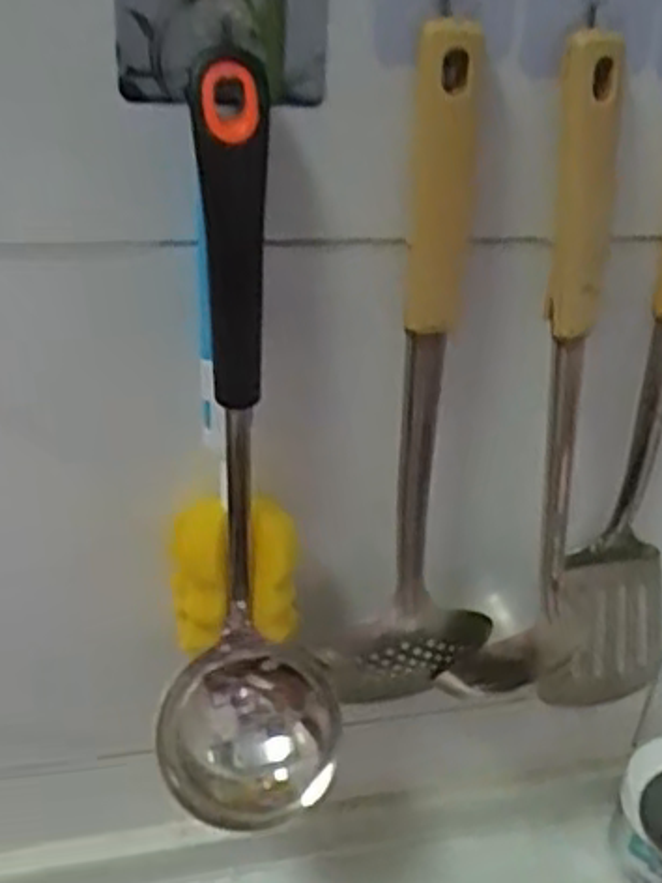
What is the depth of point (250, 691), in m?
0.387
